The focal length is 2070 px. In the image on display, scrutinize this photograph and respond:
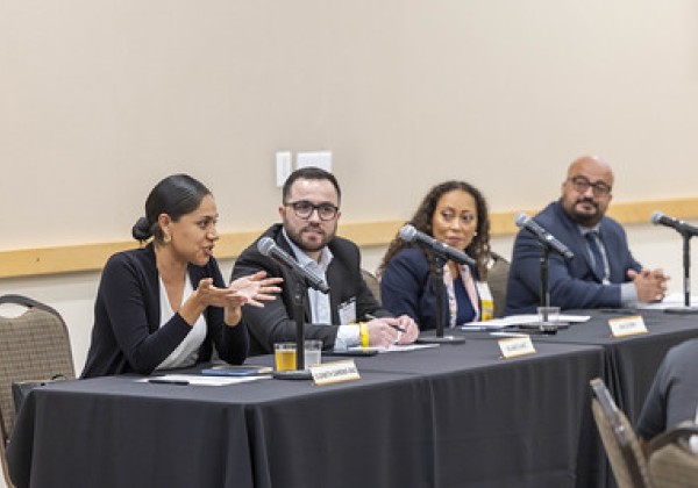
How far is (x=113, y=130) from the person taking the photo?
8.18 m

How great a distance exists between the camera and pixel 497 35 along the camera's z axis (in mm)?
10434

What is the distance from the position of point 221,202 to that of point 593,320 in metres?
1.84

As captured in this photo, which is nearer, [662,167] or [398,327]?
[398,327]

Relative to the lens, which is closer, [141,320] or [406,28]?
[141,320]

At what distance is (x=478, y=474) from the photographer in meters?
5.84

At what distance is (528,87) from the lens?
1071 cm

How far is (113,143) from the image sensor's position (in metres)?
8.18

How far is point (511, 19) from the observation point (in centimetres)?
1053

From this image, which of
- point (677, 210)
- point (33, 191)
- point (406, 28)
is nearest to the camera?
point (33, 191)

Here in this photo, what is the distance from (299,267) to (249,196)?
3.42 meters

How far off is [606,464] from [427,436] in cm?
108

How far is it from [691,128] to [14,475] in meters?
7.22

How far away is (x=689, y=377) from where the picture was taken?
4084 mm

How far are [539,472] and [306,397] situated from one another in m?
1.31

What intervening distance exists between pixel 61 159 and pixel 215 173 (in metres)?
0.93

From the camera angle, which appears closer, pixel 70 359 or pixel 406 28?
pixel 70 359

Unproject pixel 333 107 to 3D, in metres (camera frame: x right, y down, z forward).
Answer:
(-0.07, -0.62, 9.35)

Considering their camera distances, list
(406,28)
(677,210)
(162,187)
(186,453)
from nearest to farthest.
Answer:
(186,453) → (162,187) → (406,28) → (677,210)

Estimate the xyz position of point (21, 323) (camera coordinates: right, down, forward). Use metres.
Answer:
(-1.03, 0.25, 6.50)

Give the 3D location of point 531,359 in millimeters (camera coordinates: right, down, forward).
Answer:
(541, 344, 6160)

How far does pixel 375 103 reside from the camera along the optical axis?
31.5 ft

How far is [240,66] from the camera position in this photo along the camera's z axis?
8.83 m
